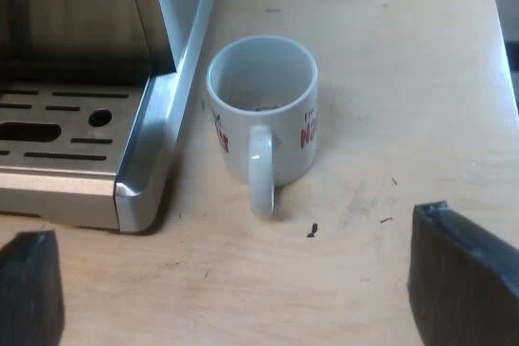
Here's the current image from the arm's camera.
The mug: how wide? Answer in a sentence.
I'd estimate 7.8 cm.
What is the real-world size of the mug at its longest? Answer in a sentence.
It's 14.0 cm long.
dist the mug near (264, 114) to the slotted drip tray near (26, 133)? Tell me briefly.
Straight line: 20.0 cm.
